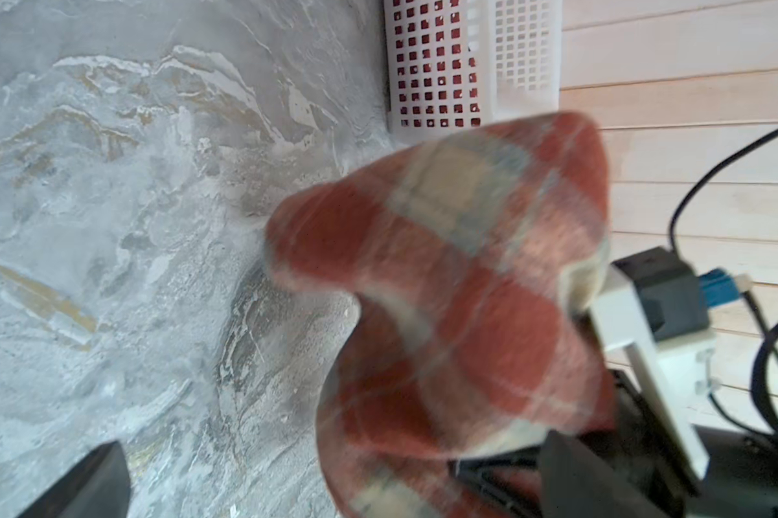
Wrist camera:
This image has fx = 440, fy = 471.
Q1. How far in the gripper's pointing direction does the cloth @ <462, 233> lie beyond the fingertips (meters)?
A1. approx. 0.097 m

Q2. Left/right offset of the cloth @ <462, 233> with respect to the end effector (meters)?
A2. 0.055 m right

